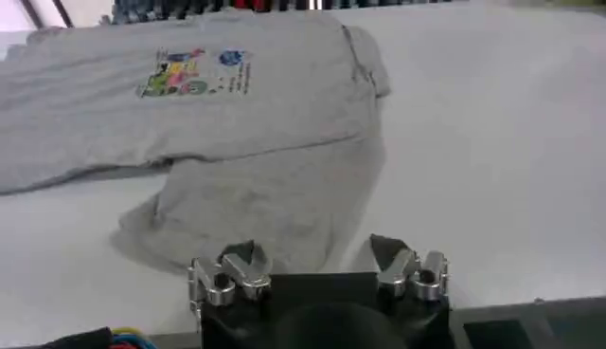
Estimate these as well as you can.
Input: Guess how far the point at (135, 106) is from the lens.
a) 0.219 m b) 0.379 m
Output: b
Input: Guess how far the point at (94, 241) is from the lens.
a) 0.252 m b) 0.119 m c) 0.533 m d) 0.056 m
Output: a
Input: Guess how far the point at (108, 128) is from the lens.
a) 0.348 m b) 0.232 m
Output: a
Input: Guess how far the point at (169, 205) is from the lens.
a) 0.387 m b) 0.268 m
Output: b
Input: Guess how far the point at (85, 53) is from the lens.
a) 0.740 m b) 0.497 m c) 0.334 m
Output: b
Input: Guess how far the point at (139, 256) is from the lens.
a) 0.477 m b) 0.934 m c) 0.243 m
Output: c
